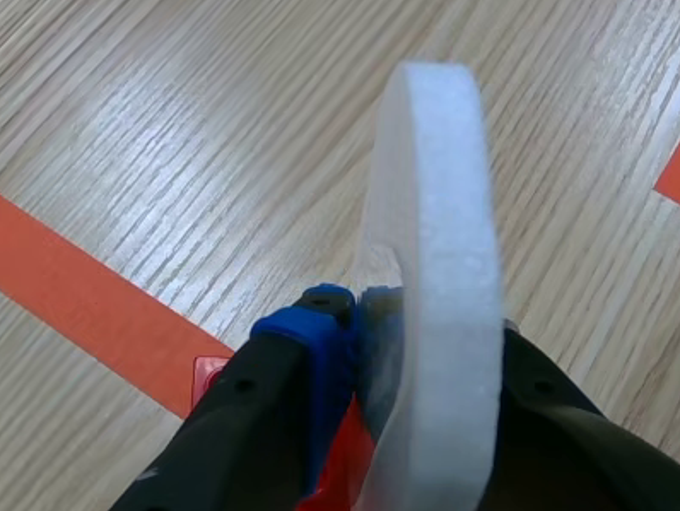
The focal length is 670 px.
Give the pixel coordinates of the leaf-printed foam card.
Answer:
(434, 258)

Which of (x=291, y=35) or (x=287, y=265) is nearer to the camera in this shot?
(x=287, y=265)

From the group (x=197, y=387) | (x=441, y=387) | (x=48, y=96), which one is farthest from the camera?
(x=48, y=96)

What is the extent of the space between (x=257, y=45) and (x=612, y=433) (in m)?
0.14

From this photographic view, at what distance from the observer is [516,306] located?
0.16 metres

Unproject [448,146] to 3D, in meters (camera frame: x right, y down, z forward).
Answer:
(0.016, -0.016, 0.101)

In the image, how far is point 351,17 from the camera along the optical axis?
19.2 cm

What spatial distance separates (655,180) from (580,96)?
0.098 ft

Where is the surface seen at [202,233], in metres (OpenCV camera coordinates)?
(-0.035, -0.006, 0.169)

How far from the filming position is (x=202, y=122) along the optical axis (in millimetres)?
180

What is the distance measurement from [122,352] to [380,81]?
0.10 meters

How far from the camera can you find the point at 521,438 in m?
0.11

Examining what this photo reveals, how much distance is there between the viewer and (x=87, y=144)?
0.18 meters

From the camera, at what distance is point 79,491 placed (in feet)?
0.48

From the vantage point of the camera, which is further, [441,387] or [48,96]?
[48,96]

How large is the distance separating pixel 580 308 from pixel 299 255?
6.9cm

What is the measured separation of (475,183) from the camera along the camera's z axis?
0.324 ft

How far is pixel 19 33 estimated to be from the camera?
0.625ft
